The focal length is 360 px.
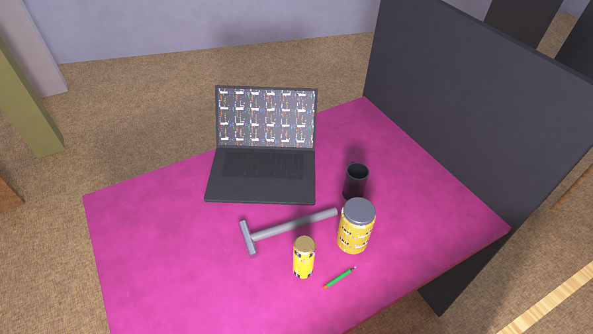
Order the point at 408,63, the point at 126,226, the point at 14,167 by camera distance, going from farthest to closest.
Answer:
the point at 14,167 > the point at 408,63 > the point at 126,226

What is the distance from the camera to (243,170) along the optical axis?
115.6cm

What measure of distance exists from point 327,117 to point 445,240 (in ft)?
2.007

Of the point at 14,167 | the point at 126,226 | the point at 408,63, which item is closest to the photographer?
the point at 126,226

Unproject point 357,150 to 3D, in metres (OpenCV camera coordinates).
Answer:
(0.212, -0.057, 1.247)

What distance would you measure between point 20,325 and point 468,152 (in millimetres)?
1877

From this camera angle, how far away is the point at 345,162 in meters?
1.207

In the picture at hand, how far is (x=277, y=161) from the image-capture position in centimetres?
118.9

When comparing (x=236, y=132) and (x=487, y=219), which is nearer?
(x=487, y=219)

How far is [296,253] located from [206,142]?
1.571 meters

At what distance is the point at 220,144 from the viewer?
48.21 inches

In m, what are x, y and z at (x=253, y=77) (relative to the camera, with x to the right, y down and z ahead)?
(-0.335, -0.688, 2.754)

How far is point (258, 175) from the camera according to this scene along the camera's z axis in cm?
114.3

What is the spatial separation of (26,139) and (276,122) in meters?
1.688

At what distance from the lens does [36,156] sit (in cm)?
212.4

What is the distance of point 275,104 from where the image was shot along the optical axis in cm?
118.8

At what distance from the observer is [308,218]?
1022mm

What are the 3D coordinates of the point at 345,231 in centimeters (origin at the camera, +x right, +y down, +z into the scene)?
(12.6, 16.5, 91.1)

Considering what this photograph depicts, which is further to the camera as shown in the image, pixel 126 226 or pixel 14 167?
pixel 14 167

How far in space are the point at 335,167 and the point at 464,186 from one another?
417mm

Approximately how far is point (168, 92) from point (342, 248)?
6.874 feet

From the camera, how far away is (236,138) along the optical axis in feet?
3.995

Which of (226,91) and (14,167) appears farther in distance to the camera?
(14,167)
